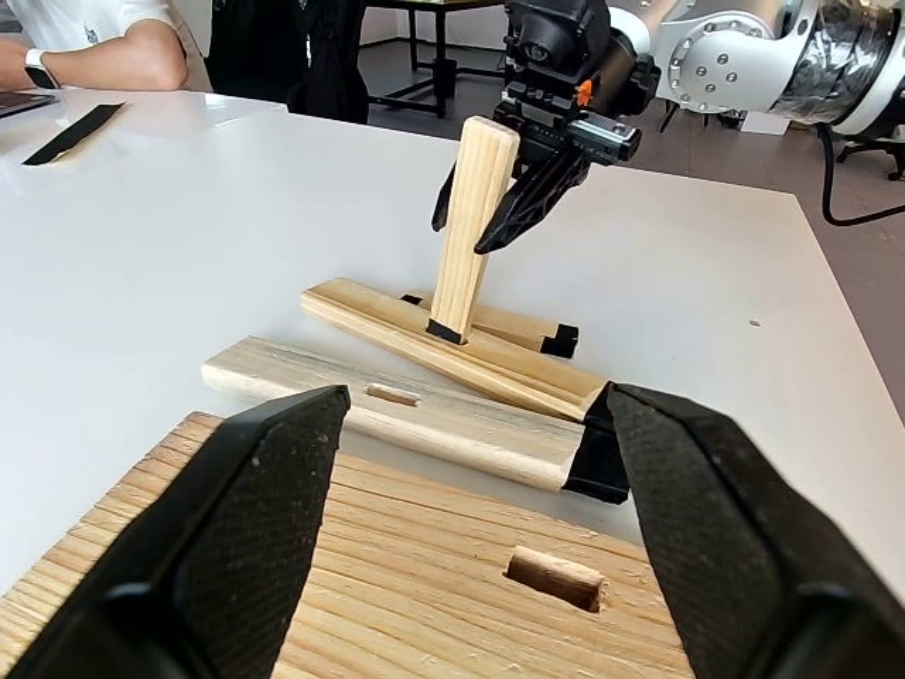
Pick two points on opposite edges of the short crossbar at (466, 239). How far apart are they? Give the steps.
Actual span ≈ 11.3 cm
Edges: (447, 328), (493, 122)
Span in pixels = sqrt((493 - 447)^2 + (328 - 122)^2) = 211 px
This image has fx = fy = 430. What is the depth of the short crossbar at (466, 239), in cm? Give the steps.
Distance from the camera = focal length * actual span / span in pixels = 430 * 11.3 / 211 = 23.0 cm
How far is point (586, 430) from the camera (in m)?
0.22
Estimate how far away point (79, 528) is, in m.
0.17
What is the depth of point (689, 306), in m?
0.34
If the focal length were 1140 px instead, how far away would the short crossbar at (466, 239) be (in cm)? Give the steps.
Distance from the camera = focal length * actual span / span in pixels = 1140 * 11.3 / 211 = 61.1 cm
